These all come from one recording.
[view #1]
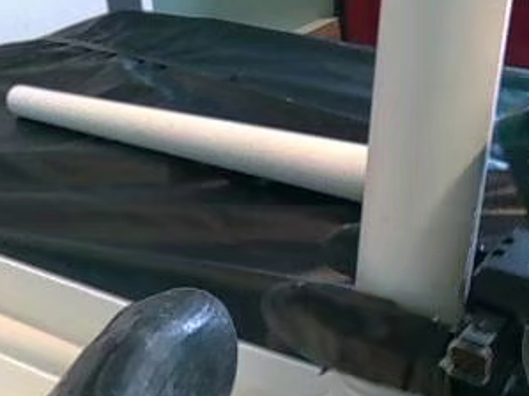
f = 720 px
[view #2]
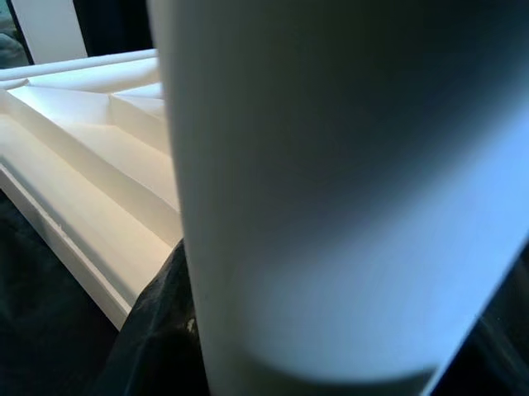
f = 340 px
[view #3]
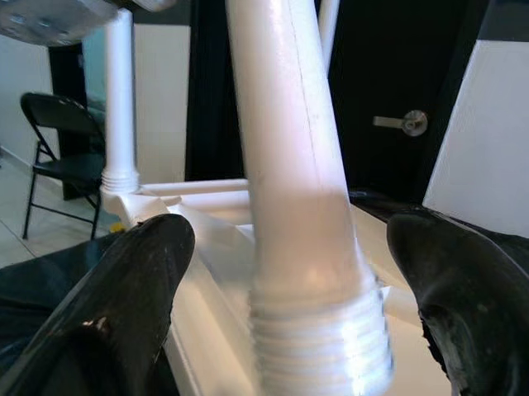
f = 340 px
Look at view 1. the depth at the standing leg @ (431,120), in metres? 0.185m, roughly.
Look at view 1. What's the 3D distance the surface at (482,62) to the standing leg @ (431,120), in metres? Roughly 0.019m.
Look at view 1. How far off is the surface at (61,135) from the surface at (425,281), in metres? 0.406m
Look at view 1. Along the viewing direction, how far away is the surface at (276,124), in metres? 0.560m, roughly.
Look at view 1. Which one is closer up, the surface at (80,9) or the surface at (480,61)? That would be the surface at (480,61).
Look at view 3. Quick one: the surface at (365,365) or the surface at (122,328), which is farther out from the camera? Looks like the surface at (365,365).
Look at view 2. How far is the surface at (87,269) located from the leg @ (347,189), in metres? Approximately 0.187m.
